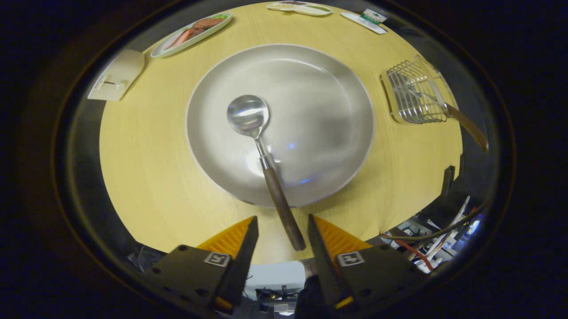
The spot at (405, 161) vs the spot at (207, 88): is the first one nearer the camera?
no

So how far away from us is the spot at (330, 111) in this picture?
149 mm

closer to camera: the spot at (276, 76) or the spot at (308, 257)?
the spot at (276, 76)

